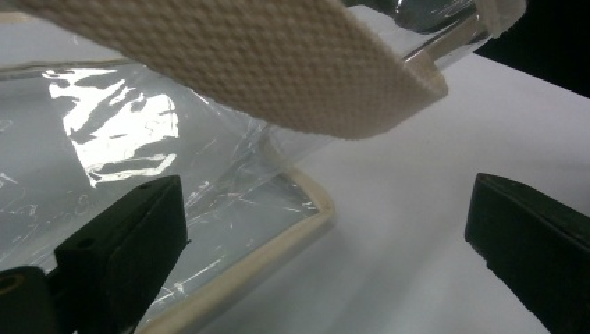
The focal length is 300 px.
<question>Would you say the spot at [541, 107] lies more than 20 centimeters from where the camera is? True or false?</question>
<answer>True</answer>
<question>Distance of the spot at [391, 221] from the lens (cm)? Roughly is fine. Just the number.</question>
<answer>19</answer>
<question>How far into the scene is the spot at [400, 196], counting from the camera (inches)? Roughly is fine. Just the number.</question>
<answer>8</answer>
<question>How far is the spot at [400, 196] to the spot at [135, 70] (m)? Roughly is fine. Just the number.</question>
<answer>0.25</answer>
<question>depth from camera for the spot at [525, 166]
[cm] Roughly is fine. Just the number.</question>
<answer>28</answer>
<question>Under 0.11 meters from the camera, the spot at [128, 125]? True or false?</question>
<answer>False</answer>
